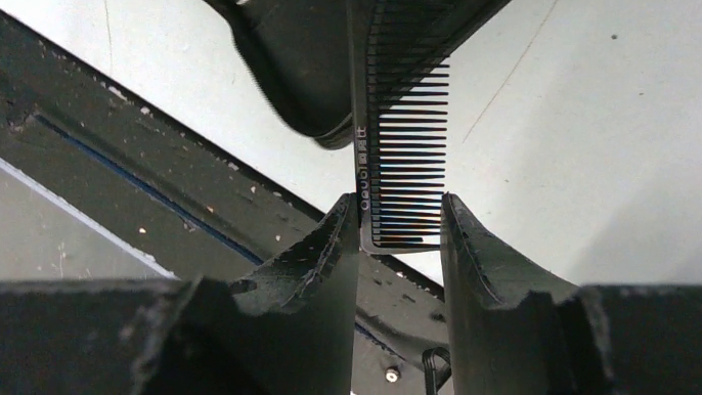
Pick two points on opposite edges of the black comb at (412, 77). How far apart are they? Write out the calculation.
True size ≈ 2.7 cm
Opposite edges: (352, 79), (446, 76)
Size in the image = √((446 − 352)² + (79 − 76)²) = 94 px
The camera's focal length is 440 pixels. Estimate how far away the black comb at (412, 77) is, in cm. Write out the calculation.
Distance = focal length × true size ÷ size in the image = 440 × 2.7 ÷ 94 = 12.6 cm
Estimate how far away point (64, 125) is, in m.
0.33
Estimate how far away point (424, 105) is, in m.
0.13
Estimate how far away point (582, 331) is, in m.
0.04
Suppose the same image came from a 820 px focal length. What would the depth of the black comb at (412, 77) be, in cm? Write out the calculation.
Distance = focal length × true size ÷ size in the image = 820 × 2.7 ÷ 94 = 23.6 cm
